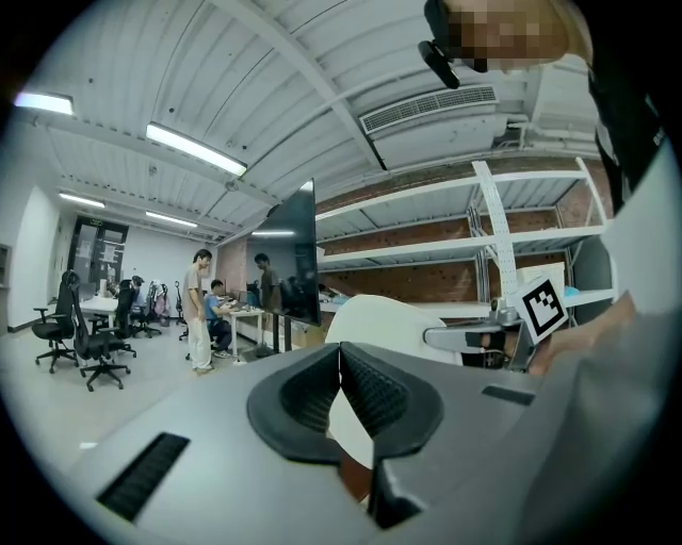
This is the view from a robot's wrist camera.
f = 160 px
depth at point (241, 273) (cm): 358.0
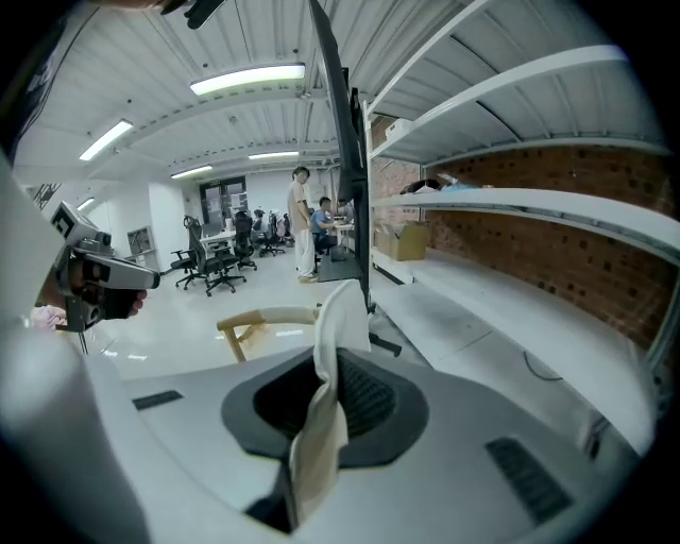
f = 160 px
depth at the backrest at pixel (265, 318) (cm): 39.5
